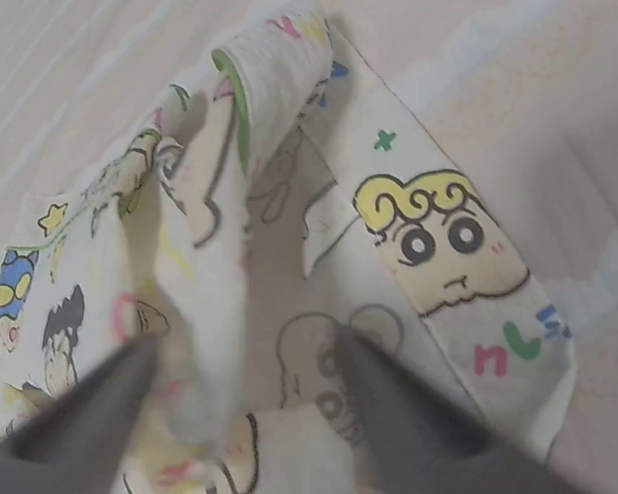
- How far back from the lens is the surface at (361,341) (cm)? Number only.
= 10.6
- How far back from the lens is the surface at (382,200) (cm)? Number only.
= 11.2
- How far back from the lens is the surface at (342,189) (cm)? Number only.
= 12.0
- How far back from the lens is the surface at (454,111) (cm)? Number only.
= 10.7
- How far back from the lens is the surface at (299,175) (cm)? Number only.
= 12.8
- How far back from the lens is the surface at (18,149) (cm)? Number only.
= 25.7
